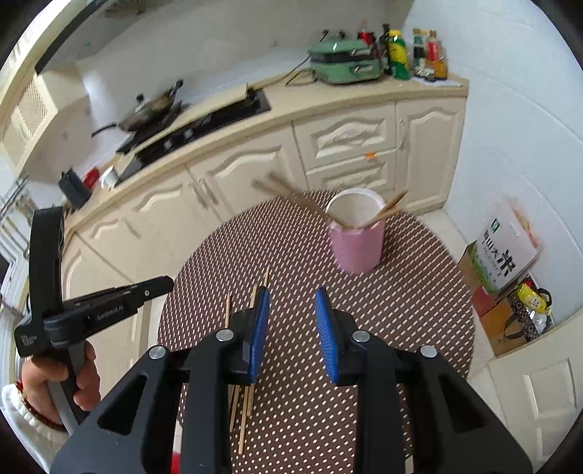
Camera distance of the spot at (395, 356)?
6.7 centimeters
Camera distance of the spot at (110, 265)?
100.5 centimeters
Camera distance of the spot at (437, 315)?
26.6 centimeters
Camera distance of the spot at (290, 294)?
35.7 centimeters
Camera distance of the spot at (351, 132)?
73.5 centimeters
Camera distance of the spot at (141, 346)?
103.7 centimeters
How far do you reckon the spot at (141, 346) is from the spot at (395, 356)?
149.2 centimeters
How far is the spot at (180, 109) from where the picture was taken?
89.4 centimeters
